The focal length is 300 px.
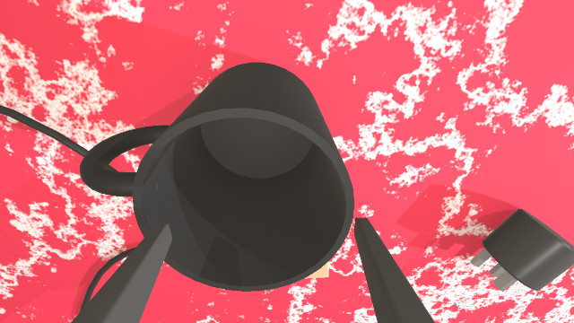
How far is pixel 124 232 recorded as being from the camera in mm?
229

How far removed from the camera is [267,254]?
0.141 m

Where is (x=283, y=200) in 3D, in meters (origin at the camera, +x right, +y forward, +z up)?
(-0.002, 0.177, -0.023)

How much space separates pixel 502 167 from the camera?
214 millimetres

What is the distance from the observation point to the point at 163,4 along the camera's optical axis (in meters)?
0.163

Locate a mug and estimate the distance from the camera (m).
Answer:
(238,181), 0.197 m

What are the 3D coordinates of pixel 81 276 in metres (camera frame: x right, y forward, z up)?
(-0.169, 0.247, -0.095)

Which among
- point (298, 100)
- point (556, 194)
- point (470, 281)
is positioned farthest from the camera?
point (470, 281)

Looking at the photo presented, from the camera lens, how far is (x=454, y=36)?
0.175 metres

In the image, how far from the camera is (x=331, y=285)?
0.857 ft

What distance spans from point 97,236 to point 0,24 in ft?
0.484

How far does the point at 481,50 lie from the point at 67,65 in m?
0.242

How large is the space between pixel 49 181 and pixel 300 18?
0.654ft

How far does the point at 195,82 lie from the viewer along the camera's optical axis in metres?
0.181

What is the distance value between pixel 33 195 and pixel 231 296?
0.169 meters

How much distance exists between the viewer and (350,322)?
0.283 m

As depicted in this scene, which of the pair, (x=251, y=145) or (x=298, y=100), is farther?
(x=251, y=145)

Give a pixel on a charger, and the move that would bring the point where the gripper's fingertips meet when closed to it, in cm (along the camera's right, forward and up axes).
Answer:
[526,252], offset (17.0, 9.7, -3.8)
